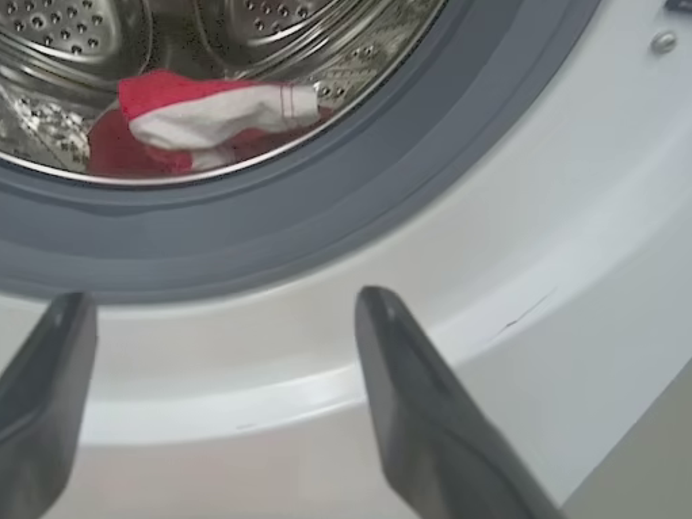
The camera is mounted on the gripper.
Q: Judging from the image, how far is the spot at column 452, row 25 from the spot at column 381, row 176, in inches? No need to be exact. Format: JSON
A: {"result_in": 3}
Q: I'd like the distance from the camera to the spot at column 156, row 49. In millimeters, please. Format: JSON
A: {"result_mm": 569}
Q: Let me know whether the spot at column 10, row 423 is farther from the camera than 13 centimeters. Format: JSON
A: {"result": false}
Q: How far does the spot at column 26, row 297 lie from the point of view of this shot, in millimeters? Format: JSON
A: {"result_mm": 274}
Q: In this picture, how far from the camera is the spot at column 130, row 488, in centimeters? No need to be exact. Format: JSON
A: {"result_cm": 35}
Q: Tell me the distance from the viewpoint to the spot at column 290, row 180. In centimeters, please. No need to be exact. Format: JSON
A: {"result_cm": 31}
